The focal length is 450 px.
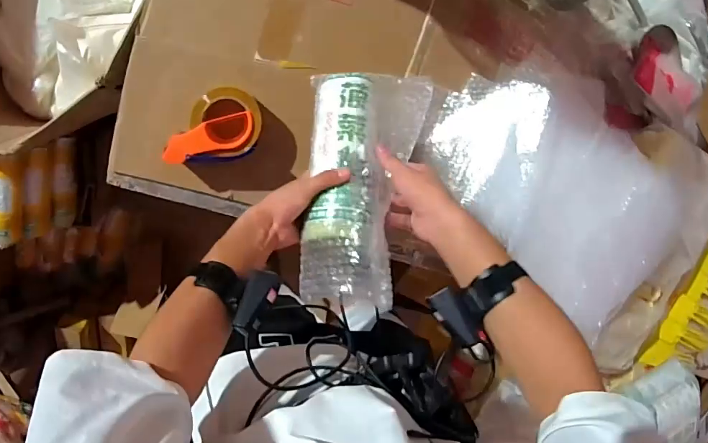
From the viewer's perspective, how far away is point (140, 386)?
323 mm

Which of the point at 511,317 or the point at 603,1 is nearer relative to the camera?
the point at 511,317

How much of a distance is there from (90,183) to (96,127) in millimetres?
152

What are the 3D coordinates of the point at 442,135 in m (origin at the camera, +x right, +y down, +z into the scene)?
(0.152, -0.149, 0.744)

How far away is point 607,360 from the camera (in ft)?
2.931

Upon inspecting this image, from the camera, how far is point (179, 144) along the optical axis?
2.080 feet

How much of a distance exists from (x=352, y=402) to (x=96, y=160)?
96.3 centimetres

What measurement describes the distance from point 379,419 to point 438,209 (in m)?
0.235

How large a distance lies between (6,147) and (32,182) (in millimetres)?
221

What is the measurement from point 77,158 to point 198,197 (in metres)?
0.480

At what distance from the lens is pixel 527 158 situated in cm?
66.2

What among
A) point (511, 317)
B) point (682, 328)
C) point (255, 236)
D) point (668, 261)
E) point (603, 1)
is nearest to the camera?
point (511, 317)

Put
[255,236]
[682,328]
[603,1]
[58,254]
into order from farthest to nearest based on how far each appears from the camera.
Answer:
[58,254]
[682,328]
[603,1]
[255,236]

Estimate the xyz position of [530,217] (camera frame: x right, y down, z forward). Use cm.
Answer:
(29.5, -1.3, 70.3)

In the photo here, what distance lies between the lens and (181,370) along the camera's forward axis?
38.1 cm

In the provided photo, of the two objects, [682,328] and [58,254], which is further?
[58,254]

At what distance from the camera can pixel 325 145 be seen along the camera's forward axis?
1.868ft

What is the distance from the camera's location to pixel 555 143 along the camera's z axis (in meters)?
0.675

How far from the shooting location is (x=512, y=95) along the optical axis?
672 millimetres

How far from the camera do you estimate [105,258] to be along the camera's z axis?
1367 millimetres

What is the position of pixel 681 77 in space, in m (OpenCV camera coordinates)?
(0.695, -0.335, 0.724)

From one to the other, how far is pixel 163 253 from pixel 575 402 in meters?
1.253
